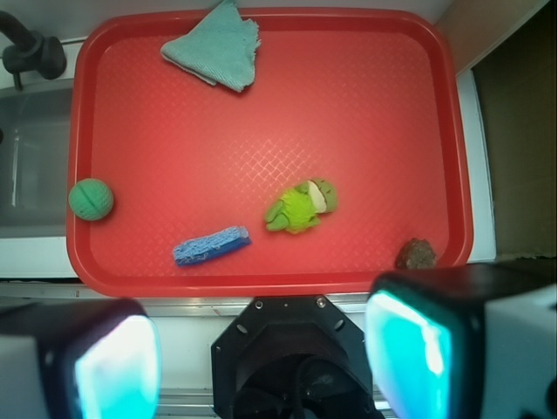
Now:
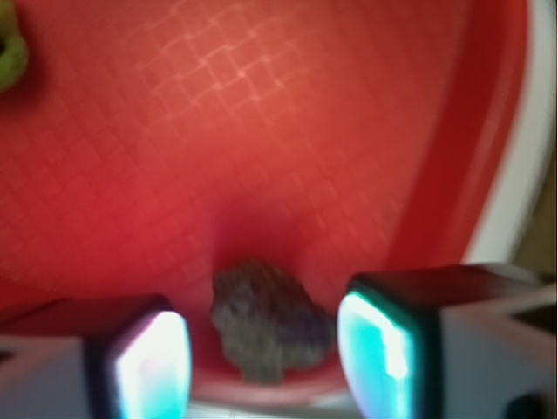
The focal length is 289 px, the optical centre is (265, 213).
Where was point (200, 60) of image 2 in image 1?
[380, 195]
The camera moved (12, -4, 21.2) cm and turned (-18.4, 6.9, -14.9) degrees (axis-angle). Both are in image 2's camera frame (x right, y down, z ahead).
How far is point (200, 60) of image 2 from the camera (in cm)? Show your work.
Same point in image 1: (380, 195)
Lens distortion: small
With the camera's turn undone = (380, 195) rotated by (18.4, -6.9, 14.9) degrees = (360, 128)
Disparity in x = 360 - 200 = 160 px
Pixels from centre = 360 - 265 = 95 px
Depth = (focal length * move right - pixels from centre * move ahead) / disparity = (289 * 12 - 95 * 21.2) / 160 = (3468 - 2014) / 160 = 1454 / 160 = 9.1 cm
